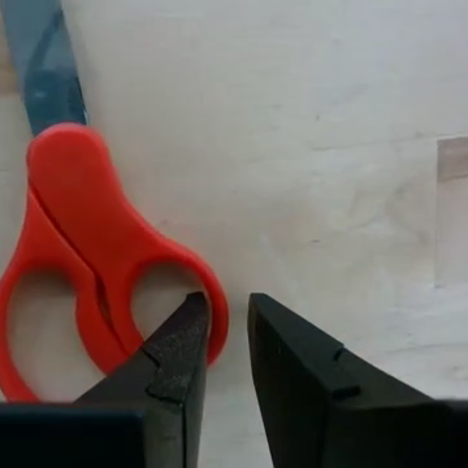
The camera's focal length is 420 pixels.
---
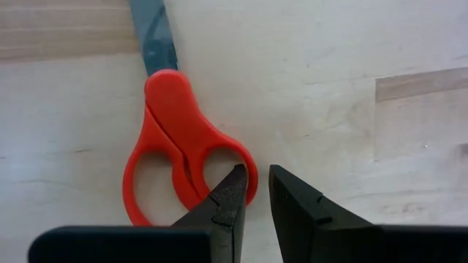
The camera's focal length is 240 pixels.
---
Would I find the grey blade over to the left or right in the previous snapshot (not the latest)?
Left
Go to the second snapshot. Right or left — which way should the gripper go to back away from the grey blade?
Right
